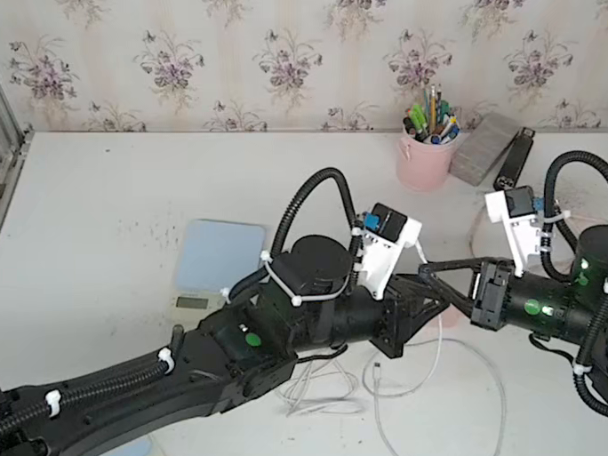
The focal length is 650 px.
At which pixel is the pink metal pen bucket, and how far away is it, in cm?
(423, 167), 111.0 cm
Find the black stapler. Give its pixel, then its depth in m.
(519, 148), 1.188 m
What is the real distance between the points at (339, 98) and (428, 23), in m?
0.212
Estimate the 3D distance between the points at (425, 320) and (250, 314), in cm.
19.3
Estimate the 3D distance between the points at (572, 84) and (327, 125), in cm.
45.5
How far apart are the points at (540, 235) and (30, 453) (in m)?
0.497
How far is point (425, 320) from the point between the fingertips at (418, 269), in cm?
5.6
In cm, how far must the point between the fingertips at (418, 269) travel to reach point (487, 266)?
8.4
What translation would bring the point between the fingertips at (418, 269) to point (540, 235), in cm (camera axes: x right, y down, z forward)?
11.4, -4.1, -5.4
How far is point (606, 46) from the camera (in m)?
1.128
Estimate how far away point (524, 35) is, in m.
1.121
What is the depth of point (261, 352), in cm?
58.7
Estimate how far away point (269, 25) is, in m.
1.097
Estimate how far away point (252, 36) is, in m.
1.114
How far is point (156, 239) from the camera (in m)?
1.068
